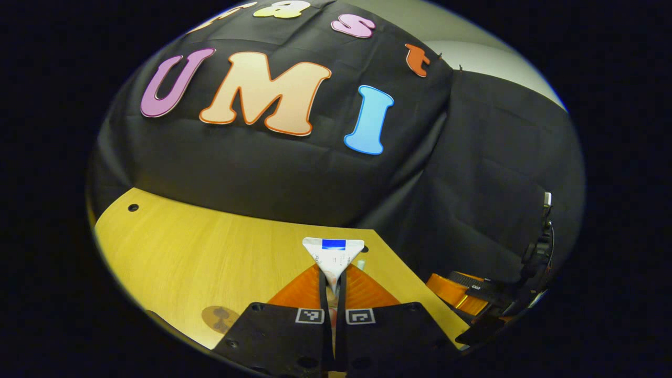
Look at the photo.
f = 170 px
Depth reading at the point at <381, 187>? A rough figure will do.
I'd estimate 64 centimetres.

Is it the point at <369, 199> or the point at <238, 87> that's closer to the camera?
The point at <238, 87> is closest.

Quick check: how far is the point at <238, 87> from the point at <369, 199>? A rough figure will do.
They're about 64 centimetres apart.

Checking: how far is the point at <264, 127> from the point at <381, 187>? A rough figure will do.
Close to 48 centimetres.

Which has the lower depth value, the point at <332, 159> or the point at <376, 305>?
The point at <376, 305> is closer to the camera.

So how far away from us is the point at <407, 252> in this picture? A rough figure will do.
Around 72 centimetres.

What distance is the point at <264, 127> from the camera at? A rough figure will do.
Roughly 42 centimetres.

